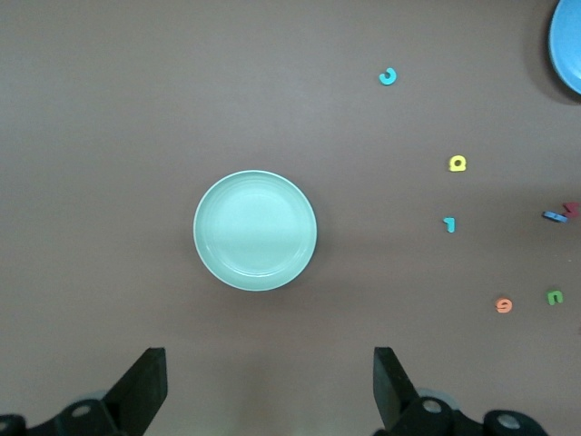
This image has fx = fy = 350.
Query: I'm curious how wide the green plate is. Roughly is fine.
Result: roughly 8 in
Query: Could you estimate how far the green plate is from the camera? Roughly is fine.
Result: roughly 23 in
